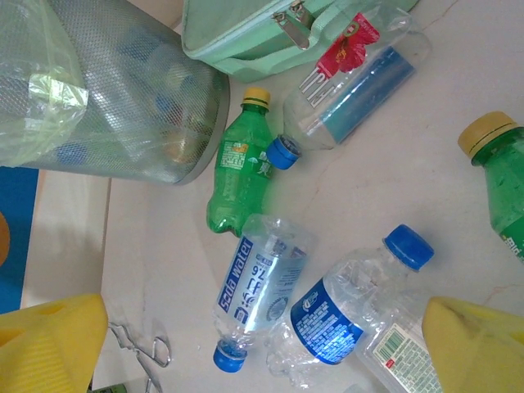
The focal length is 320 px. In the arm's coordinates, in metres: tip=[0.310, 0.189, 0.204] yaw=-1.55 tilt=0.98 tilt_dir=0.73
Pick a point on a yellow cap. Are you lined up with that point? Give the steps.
Yellow cap: pixel (488, 127)
Going straight down, the gripper lands at: (450, 286)
Gap right in the picture ~ 0.042 m
Gap up in the picture ~ 0.094 m
Picture right, in the arm's axes = (cos(yaw), sin(yaw)) = (cos(-1.55), sin(-1.55)) = (0.021, -1.000)
Picture up, in the arm's axes = (-sin(yaw), cos(yaw)) = (1.000, 0.021)
Move = gap right * picture right + gap up * picture up = 0.042 * (0.021, -1.000) + 0.094 * (1.000, 0.021) = (0.095, -0.040) m
Target = tip + move = (0.310, 0.189) + (0.095, -0.040) = (0.405, 0.149) m
Length of the move = sqrt(0.095**2 + (-0.040)**2) = 0.103 m
Lined up (within 0.02 m)? 0.103 >= 0.02, so no
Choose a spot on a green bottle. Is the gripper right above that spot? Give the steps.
Green bottle: pixel (242, 168)
Going straight down, the gripper lands at: (450, 286)
Gap right in the picture ~ -0.165 m
Gap up in the picture ~ 0.111 m
Picture right, in the arm's axes = (cos(yaw), sin(yaw)) = (cos(-1.55), sin(-1.55)) = (0.021, -1.000)
Picture up, in the arm's axes = (-sin(yaw), cos(yaw)) = (1.000, 0.021)
Move = gap right * picture right + gap up * picture up = -0.165 * (0.021, -1.000) + 0.111 * (1.000, 0.021) = (0.108, 0.167) m
Target = tip + move = (0.310, 0.189) + (0.108, 0.167) = (0.418, 0.356) m
Length of the move = sqrt(0.108**2 + 0.167**2) = 0.199 m
Lined up (within 0.02 m)? 0.199 >= 0.02, so no
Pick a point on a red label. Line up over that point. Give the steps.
Red label: pixel (345, 55)
Going straight down, the gripper lands at: (450, 286)
Gap right in the picture ~ -0.041 m
Gap up in the picture ~ 0.178 m
Picture right, in the arm's axes = (cos(yaw), sin(yaw)) = (cos(-1.55), sin(-1.55)) = (0.021, -1.000)
Picture up, in the arm's axes = (-sin(yaw), cos(yaw)) = (1.000, 0.021)
Move = gap right * picture right + gap up * picture up = -0.041 * (0.021, -1.000) + 0.178 * (1.000, 0.021) = (0.177, 0.045) m
Target = tip + move = (0.310, 0.189) + (0.177, 0.045) = (0.487, 0.234) m
Length of the move = sqrt(0.177**2 + 0.045**2) = 0.183 m
Lined up before the move (within 0.02 m)? 0.183 >= 0.02, so no
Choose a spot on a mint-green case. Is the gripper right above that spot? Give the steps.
Mint-green case: pixel (235, 36)
Going straight down, the gripper lands at: (450, 286)
Gap right in the picture ~ -0.138 m
Gap up in the picture ~ 0.230 m
Picture right, in the arm's axes = (cos(yaw), sin(yaw)) = (cos(-1.55), sin(-1.55)) = (0.021, -1.000)
Picture up, in the arm's axes = (-sin(yaw), cos(yaw)) = (1.000, 0.021)
Move = gap right * picture right + gap up * picture up = -0.138 * (0.021, -1.000) + 0.230 * (1.000, 0.021) = (0.227, 0.143) m
Target = tip + move = (0.310, 0.189) + (0.227, 0.143) = (0.537, 0.332) m
Length of the move = sqrt(0.227**2 + 0.143**2) = 0.268 m
Lined up (within 0.02 m)? 0.268 >= 0.02, so no
